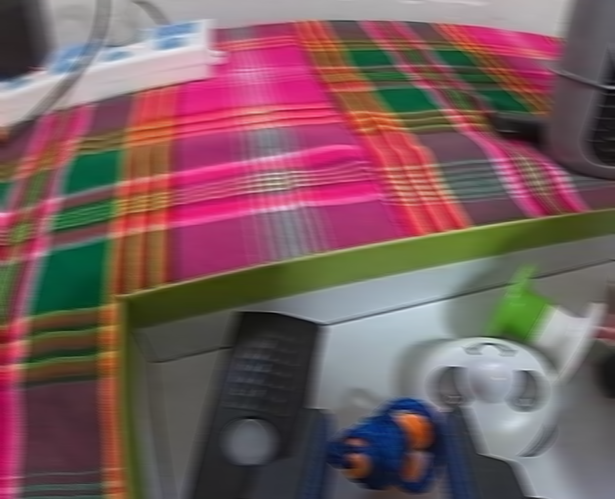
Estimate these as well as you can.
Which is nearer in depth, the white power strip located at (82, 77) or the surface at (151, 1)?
white power strip located at (82, 77)
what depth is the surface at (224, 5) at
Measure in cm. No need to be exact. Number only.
44
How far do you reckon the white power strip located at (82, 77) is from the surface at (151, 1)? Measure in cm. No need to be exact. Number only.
19
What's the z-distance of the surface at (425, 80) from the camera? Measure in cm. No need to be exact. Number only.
32
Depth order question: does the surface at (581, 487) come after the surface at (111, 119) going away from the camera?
No
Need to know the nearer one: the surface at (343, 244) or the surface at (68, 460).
surface at (68, 460)
